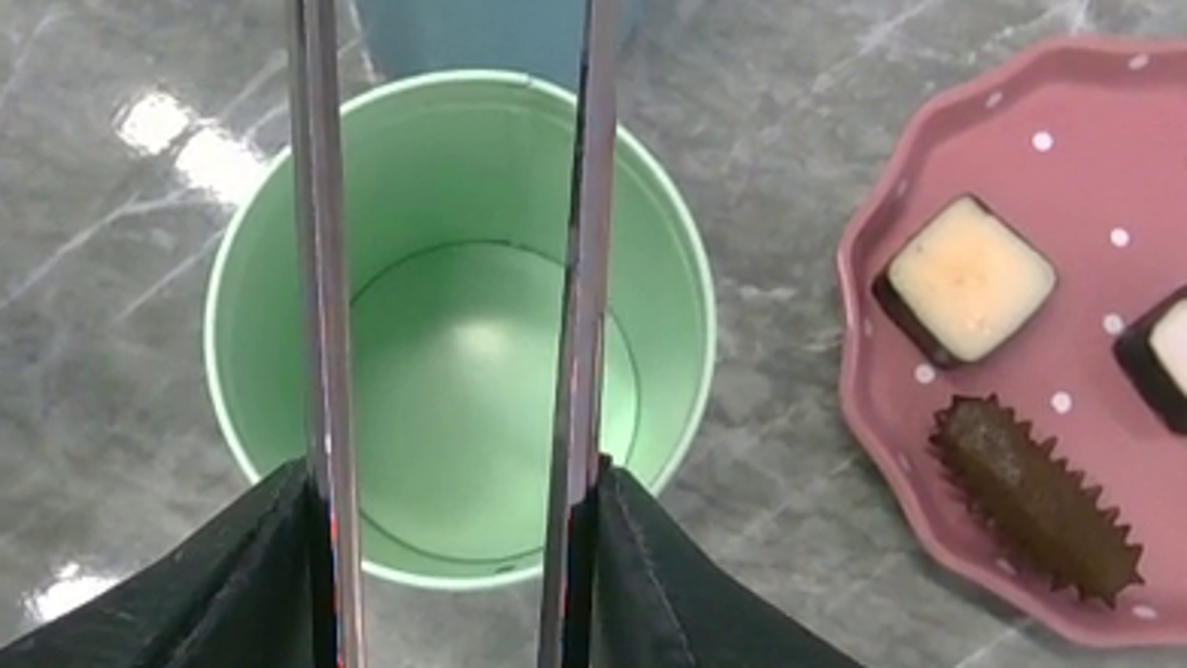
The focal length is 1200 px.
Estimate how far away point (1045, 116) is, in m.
0.397
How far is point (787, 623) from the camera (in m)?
0.093
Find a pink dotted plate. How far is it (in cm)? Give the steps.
Location: (1155, 165)
Opposite edges: (1139, 44), (1139, 642)
Size in pixels = 642 - 44 = 598 px
Physical size ≈ 19.1 cm
Depth = focal length × physical size / size in pixels = 1200 × 19.1 / 598 = 38.3 cm
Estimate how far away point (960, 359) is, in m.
0.365
